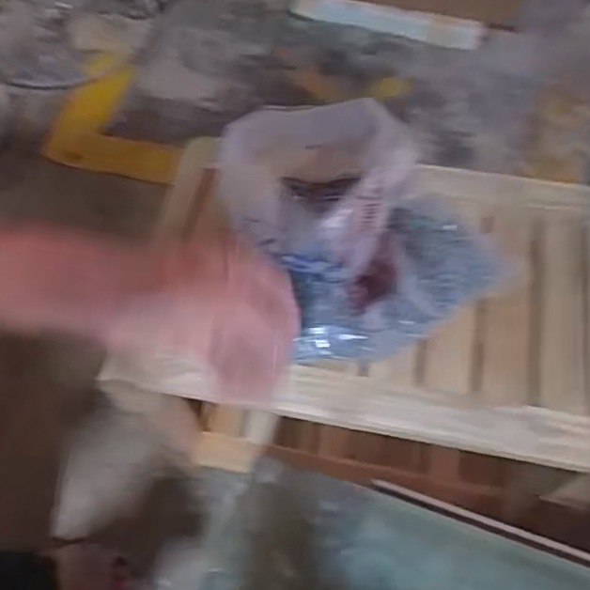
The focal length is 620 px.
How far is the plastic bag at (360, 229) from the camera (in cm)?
61.0
